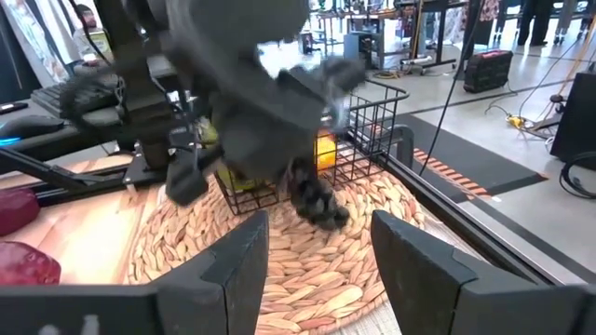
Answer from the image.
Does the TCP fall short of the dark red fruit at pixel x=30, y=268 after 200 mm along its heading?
No
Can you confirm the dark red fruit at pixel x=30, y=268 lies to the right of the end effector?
No
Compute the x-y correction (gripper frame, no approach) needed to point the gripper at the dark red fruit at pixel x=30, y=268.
Left 279 mm, down 144 mm
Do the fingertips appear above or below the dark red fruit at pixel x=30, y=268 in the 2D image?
Above
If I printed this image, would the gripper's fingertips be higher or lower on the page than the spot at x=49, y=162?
Lower
